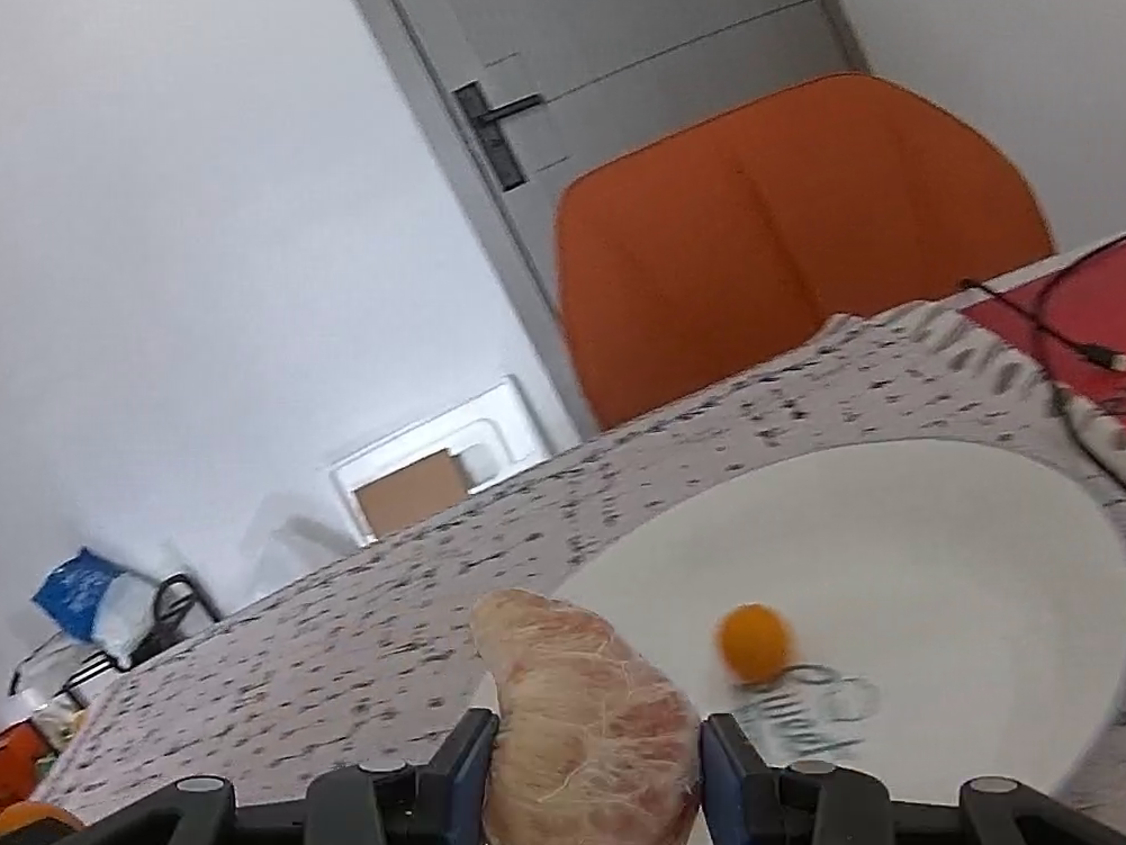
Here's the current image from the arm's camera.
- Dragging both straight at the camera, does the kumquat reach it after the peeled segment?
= yes
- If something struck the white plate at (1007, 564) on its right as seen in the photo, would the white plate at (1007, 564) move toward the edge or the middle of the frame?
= the middle
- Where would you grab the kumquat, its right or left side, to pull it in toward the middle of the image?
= left
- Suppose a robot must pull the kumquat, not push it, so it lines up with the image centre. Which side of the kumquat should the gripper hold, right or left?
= left
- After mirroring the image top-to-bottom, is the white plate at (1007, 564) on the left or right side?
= right
